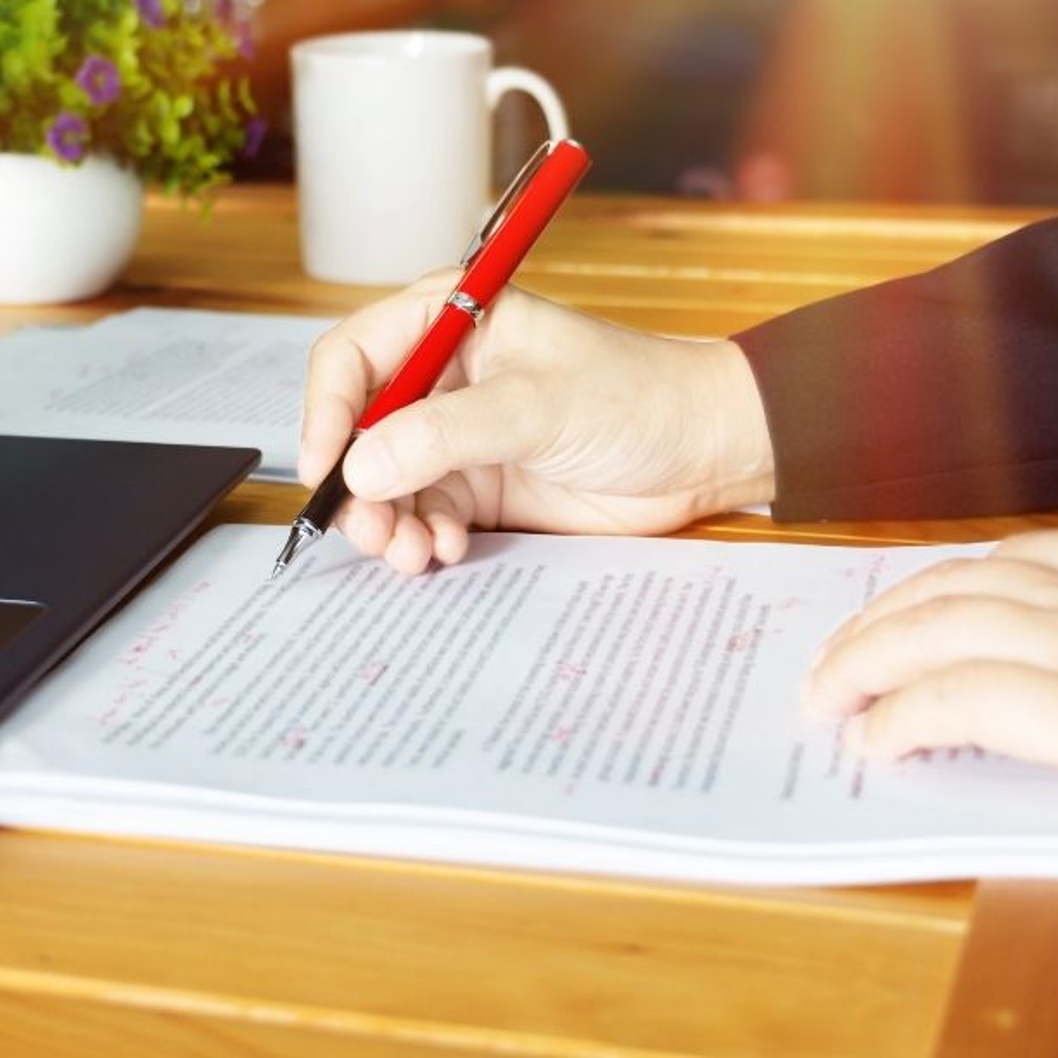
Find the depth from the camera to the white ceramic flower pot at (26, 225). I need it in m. 1.191m from the camera.
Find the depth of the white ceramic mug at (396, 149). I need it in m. 1.215m from the camera.
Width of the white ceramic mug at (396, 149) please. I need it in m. roughly 0.091m
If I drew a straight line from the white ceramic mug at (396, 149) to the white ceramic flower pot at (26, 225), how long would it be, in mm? roughly 157mm
